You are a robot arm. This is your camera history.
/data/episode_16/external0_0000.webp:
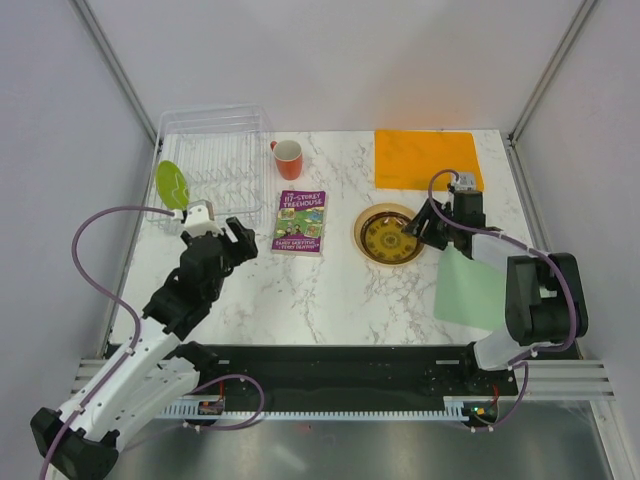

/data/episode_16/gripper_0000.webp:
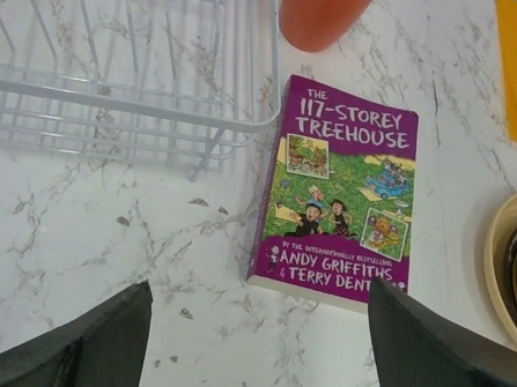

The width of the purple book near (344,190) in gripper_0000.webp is 5.2 in.
